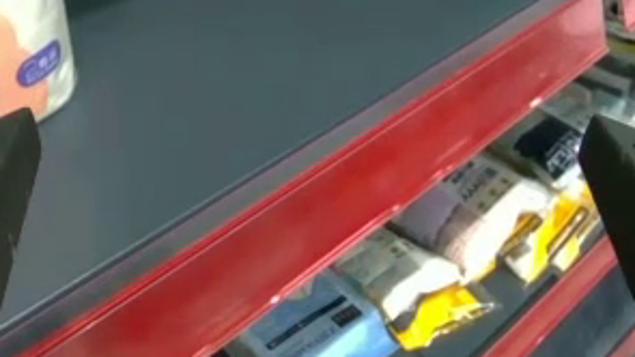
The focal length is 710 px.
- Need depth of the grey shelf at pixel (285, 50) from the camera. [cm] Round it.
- Close to 31 cm.
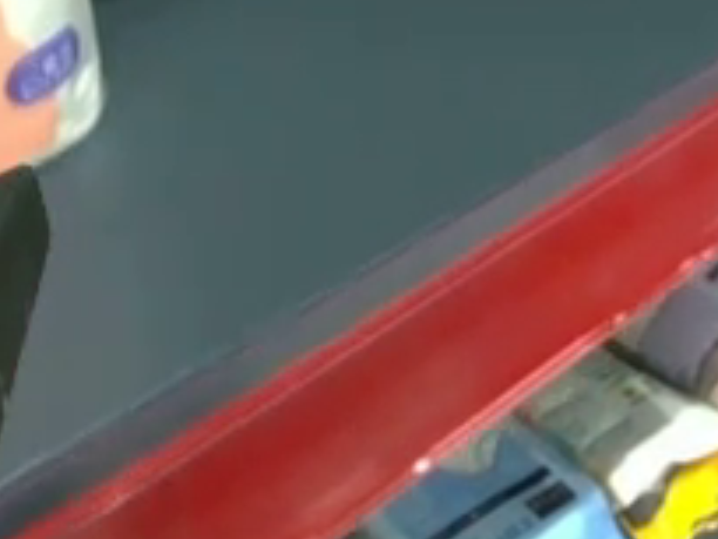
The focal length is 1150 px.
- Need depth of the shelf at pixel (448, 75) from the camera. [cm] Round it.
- Close to 30 cm.
